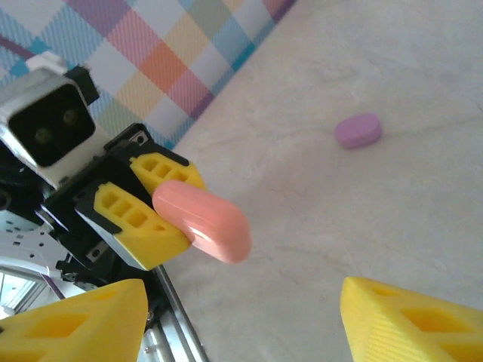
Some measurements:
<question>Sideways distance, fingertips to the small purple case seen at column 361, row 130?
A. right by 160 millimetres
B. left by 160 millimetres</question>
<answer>A</answer>
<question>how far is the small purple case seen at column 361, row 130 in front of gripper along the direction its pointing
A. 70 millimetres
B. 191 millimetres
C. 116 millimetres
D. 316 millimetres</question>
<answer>D</answer>
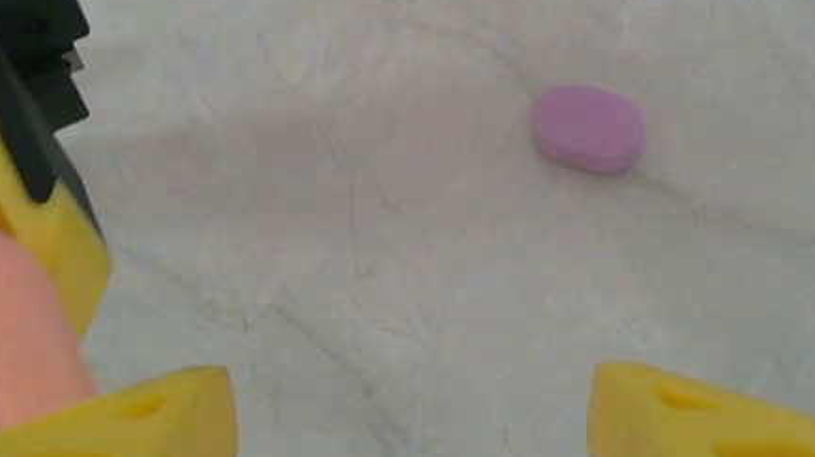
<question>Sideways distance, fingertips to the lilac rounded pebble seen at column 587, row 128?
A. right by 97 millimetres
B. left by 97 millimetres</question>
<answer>A</answer>
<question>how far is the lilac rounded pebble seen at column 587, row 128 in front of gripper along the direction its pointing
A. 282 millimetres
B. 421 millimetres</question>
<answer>A</answer>
